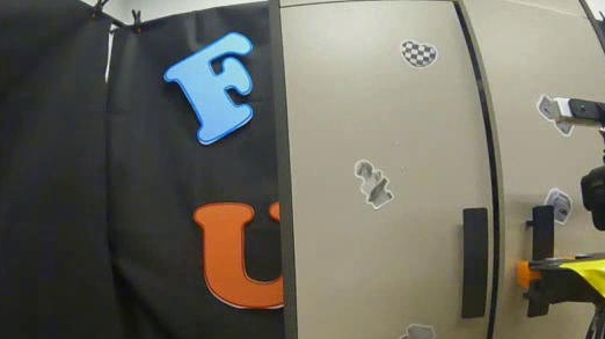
**What depth would a depth sensor at the camera report for point (56, 26)?
(1) 66.4 inches (2) 31.8 inches**
(2) 31.8 inches

**Depth to point (117, 29), please.
(1) 41.5 inches (2) 24.6 inches**
(1) 41.5 inches

**what depth is point (237, 256) at
(1) 53.7 inches (2) 37.5 inches (3) 110.3 inches (4) 77.0 inches**
(2) 37.5 inches

